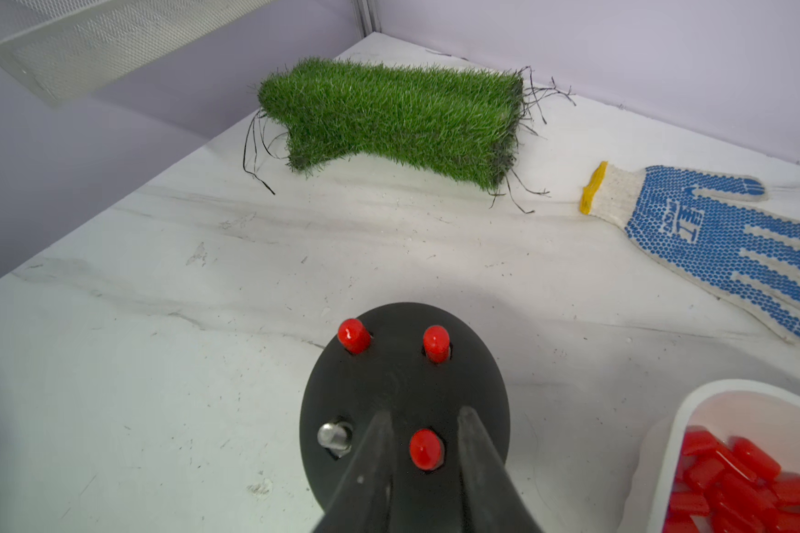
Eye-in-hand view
TCP lateral offset to the blue-dotted glove @ (746, 253) - right 287 mm
forward distance from fingertips along the gripper's pointing direction to the blue-dotted glove @ (746, 253) - 183 mm
